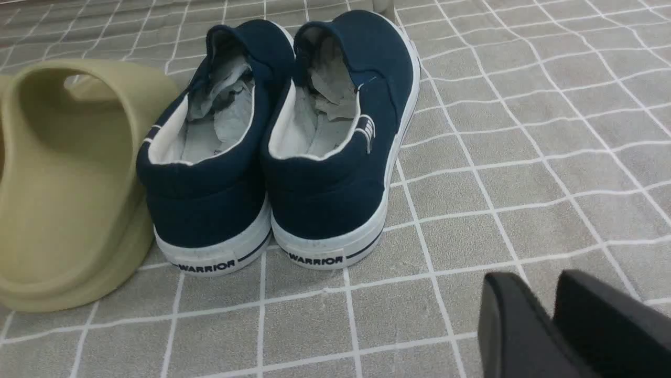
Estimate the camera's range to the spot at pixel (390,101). About 25.2 cm.
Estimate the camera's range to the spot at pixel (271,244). About 26.4 cm.
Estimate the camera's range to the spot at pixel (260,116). About 23.9 cm.
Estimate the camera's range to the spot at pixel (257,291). About 24.1 cm.
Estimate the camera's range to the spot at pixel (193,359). About 21.8 cm.
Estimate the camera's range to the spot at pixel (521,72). About 36.4 cm.
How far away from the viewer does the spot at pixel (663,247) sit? About 23.6 cm.
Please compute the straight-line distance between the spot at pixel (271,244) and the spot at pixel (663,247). About 20.0 cm.
